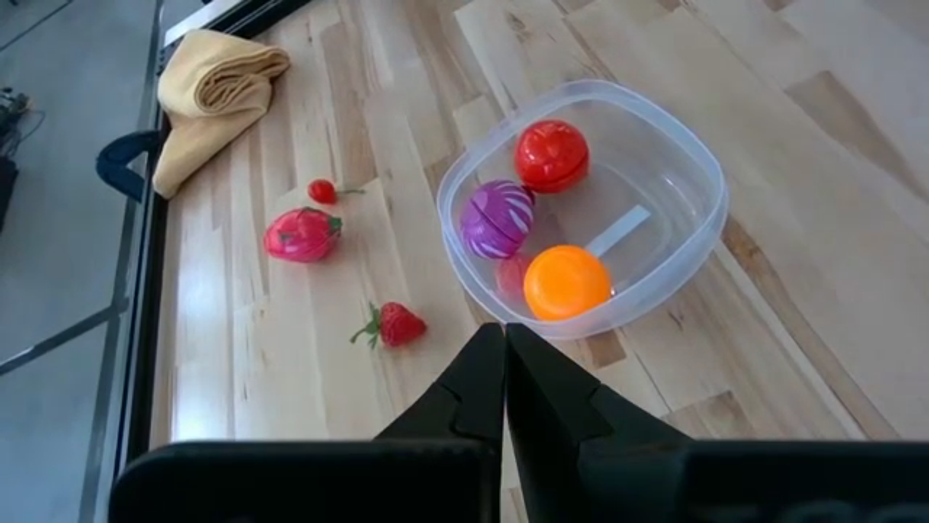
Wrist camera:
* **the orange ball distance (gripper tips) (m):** 0.171
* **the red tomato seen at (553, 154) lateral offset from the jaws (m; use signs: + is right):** +0.046
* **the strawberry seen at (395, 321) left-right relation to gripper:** left
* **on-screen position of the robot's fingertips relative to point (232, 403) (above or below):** above
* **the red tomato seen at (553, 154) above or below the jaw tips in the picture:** above
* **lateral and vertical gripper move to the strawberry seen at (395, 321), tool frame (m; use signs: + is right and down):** -0.064, +0.100
